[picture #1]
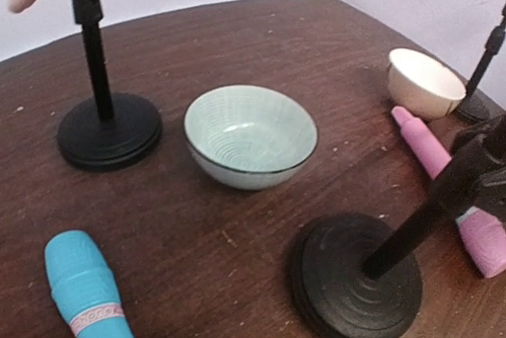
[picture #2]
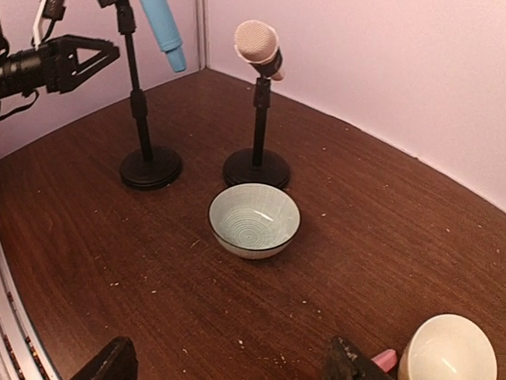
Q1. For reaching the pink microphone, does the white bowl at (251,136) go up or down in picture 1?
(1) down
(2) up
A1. 1

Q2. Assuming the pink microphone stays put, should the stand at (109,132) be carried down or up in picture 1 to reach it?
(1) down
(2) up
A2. 1

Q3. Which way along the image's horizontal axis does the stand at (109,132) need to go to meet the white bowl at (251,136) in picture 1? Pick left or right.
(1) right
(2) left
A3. 1

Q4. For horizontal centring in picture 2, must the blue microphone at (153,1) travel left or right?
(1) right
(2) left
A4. 1

